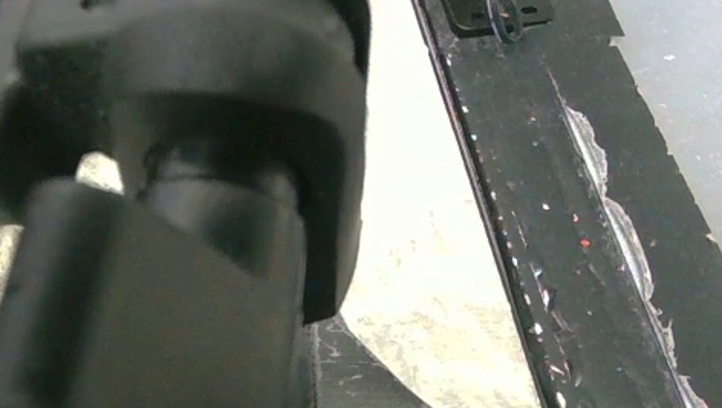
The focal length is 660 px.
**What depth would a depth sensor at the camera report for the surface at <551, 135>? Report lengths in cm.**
around 41.3 cm

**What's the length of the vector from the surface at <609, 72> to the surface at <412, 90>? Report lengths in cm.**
around 12.8 cm

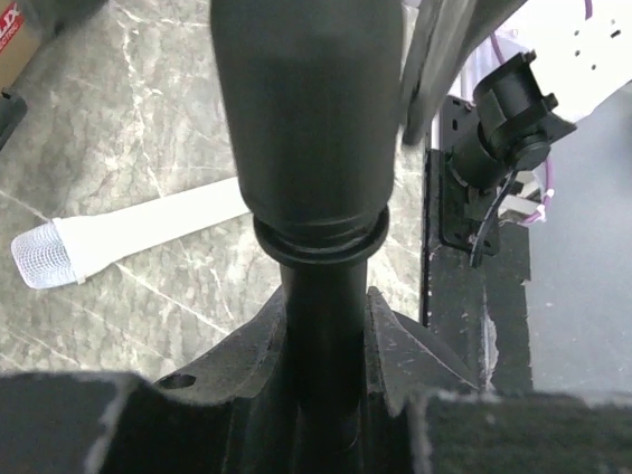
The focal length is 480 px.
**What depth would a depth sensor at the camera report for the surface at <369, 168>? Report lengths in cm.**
around 7.4 cm

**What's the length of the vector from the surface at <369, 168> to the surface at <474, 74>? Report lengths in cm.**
around 61.1 cm

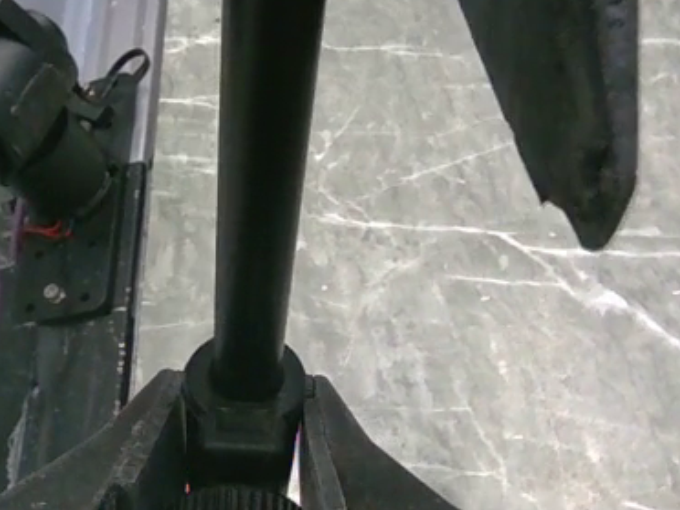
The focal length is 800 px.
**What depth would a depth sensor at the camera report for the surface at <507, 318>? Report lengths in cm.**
around 41.3 cm

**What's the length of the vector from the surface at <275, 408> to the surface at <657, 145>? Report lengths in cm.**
around 37.8 cm

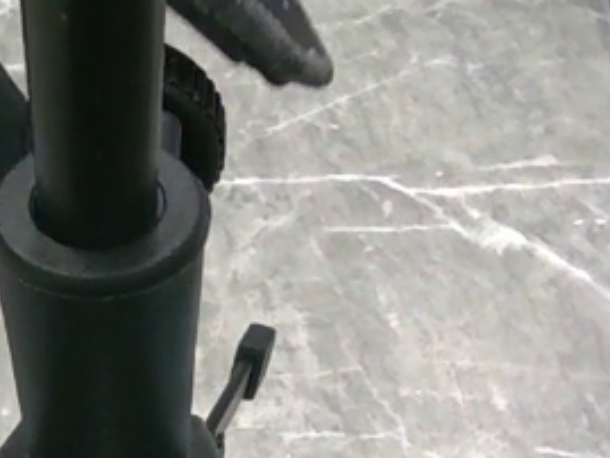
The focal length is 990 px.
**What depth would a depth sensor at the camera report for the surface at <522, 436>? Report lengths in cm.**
around 40.2 cm

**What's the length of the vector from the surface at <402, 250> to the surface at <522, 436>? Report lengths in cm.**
around 10.3 cm

